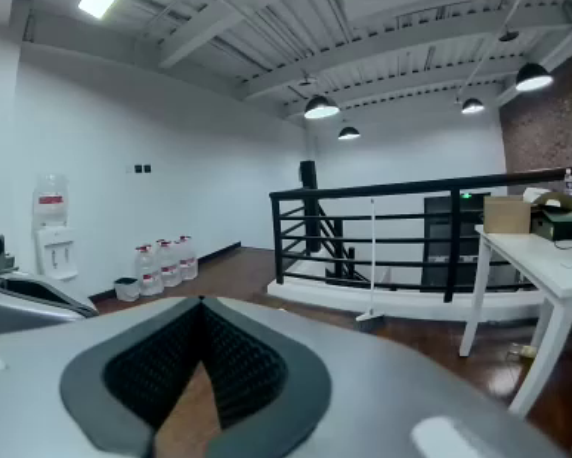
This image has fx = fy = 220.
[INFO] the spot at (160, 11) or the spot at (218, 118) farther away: the spot at (218, 118)
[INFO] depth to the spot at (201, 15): 5.1 feet
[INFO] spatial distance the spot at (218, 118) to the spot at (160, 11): 6.1 feet
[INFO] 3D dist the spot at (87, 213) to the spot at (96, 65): 5.3 feet
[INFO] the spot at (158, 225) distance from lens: 7.7 feet
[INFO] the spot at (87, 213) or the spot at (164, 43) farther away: the spot at (164, 43)
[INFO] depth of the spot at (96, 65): 4.3 feet
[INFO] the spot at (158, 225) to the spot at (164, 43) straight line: 7.5 feet
